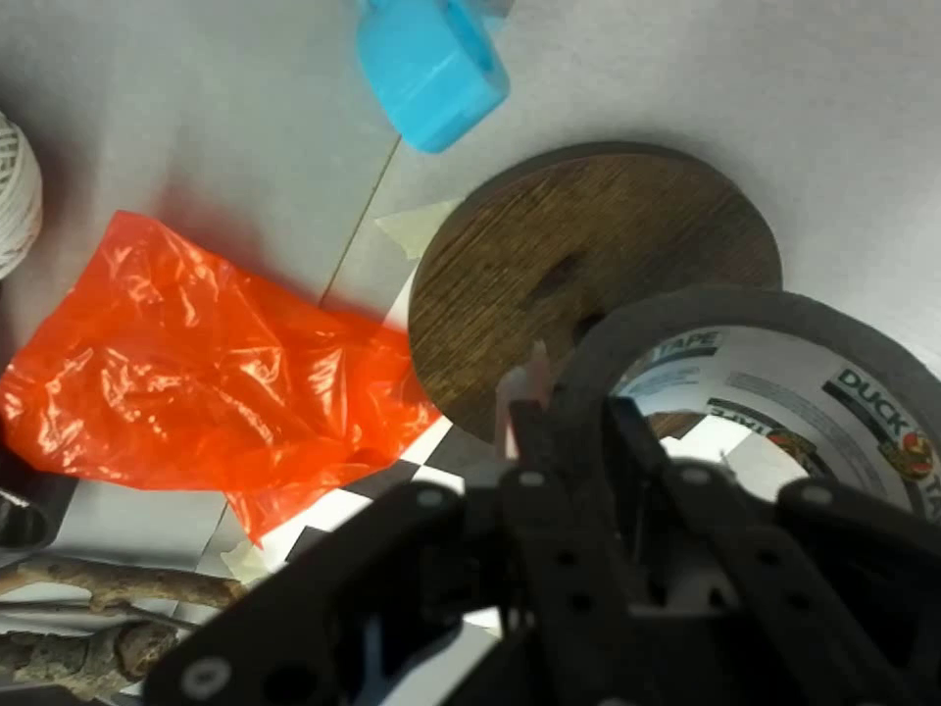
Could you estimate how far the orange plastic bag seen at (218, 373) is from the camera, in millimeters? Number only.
332
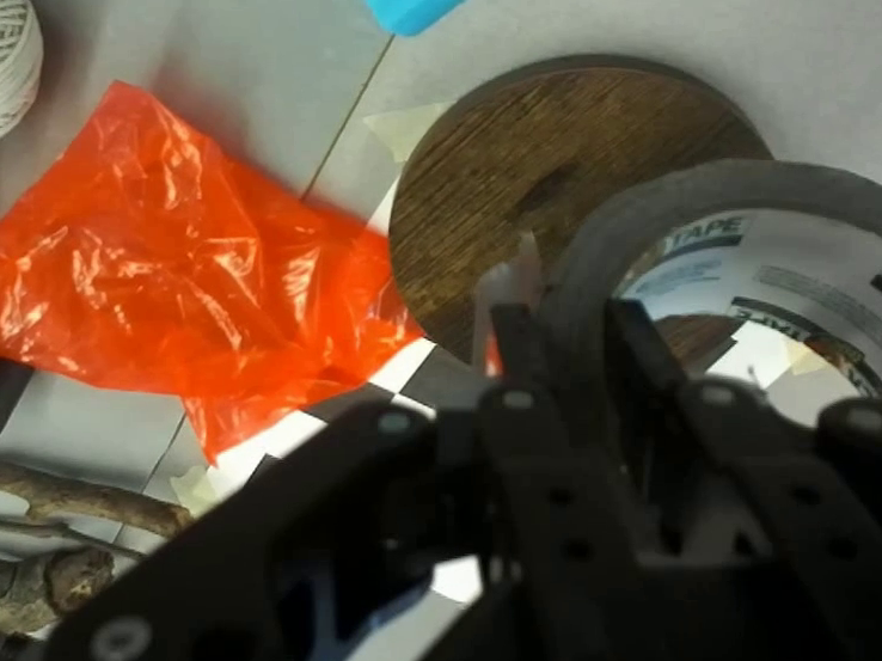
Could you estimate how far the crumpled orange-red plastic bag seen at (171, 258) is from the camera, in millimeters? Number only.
389
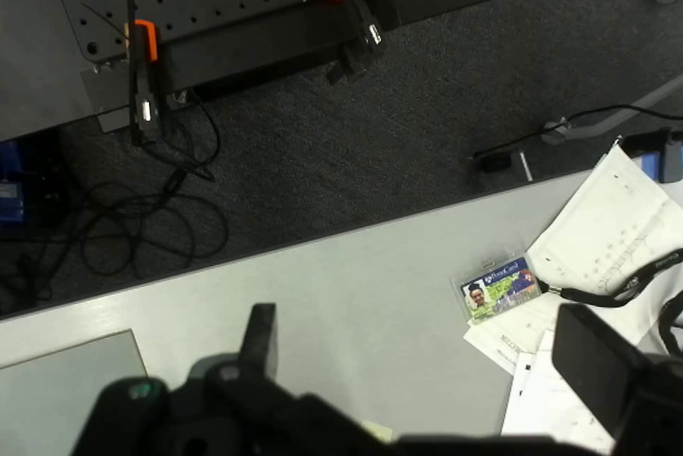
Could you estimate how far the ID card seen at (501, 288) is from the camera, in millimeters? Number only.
630
